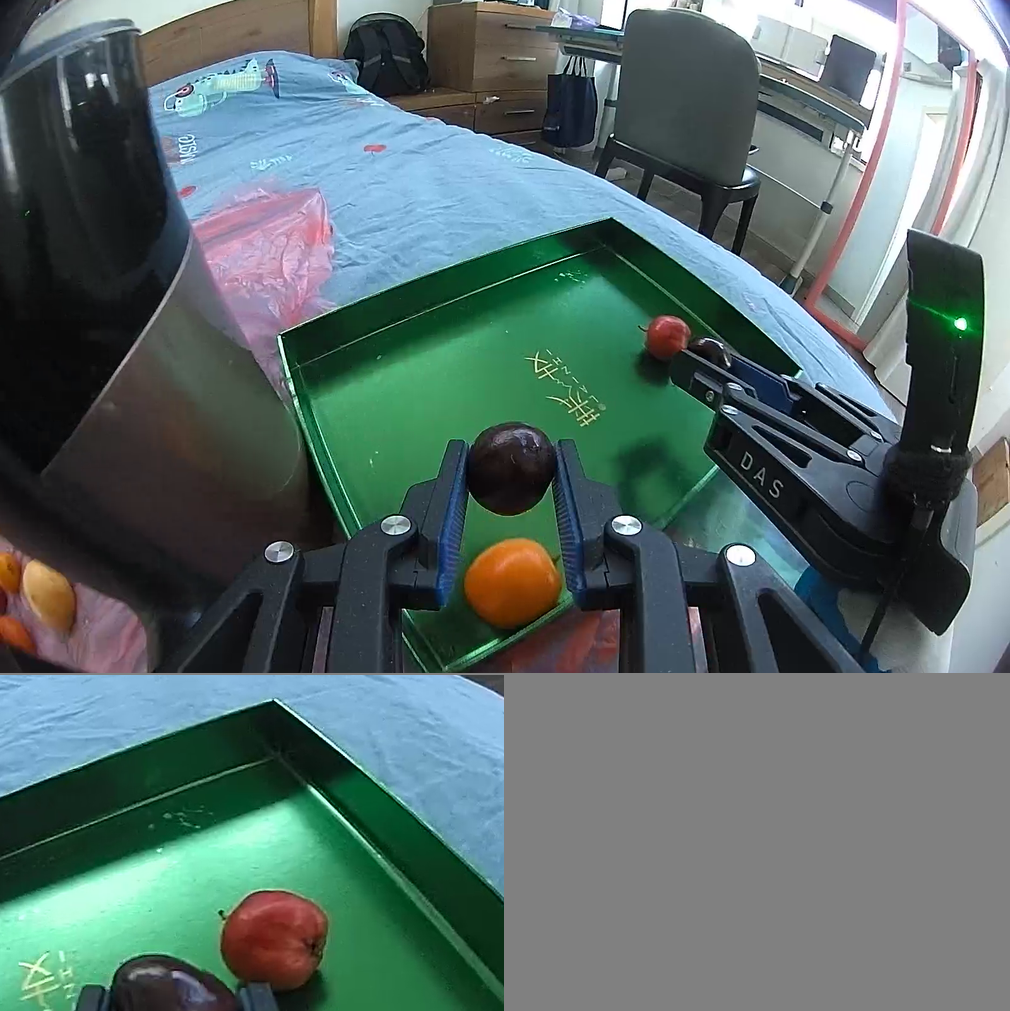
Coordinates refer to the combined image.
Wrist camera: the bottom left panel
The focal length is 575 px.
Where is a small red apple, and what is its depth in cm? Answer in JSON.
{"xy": [275, 939], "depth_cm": 17.4}
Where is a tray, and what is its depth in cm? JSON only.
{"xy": [386, 806], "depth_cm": 20.9}
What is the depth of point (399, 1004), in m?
0.17
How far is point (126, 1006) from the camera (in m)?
0.11
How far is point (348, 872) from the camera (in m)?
0.22
